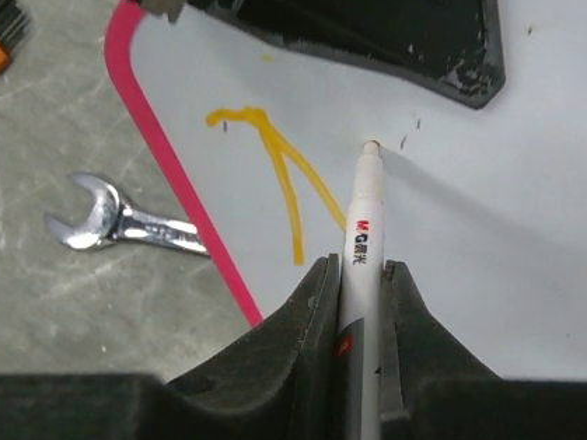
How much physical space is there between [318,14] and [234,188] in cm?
7.6

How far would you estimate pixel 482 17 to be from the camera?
14.1 centimetres

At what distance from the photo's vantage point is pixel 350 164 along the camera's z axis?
18.8cm

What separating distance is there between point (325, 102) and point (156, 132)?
0.163 feet

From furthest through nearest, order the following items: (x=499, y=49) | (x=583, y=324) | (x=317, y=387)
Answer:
1. (x=583, y=324)
2. (x=499, y=49)
3. (x=317, y=387)

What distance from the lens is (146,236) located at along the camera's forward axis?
389mm

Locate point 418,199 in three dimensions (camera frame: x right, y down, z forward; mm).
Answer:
(42, -7, 201)

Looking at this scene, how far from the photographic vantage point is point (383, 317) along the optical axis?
0.102 metres

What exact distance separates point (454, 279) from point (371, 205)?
0.309 feet

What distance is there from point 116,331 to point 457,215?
257 mm

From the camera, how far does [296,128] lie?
179 mm

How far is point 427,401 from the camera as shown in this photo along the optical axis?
0.109 ft

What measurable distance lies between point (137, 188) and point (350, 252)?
28.1 centimetres

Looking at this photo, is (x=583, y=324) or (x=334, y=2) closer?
(x=334, y=2)

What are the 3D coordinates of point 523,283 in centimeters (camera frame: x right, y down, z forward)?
(9.2, 2.6, 23.4)

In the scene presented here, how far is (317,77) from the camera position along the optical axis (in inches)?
6.52

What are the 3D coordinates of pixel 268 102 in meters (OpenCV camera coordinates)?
(-0.007, -0.033, 0.173)

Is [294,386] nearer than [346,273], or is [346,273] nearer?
[294,386]

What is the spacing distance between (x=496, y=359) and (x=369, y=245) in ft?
0.524

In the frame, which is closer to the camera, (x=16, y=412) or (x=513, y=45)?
(x=16, y=412)

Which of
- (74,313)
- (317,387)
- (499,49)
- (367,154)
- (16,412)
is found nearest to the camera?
(16,412)

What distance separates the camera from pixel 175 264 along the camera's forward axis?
15.27 inches

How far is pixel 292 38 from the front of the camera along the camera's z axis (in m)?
0.136
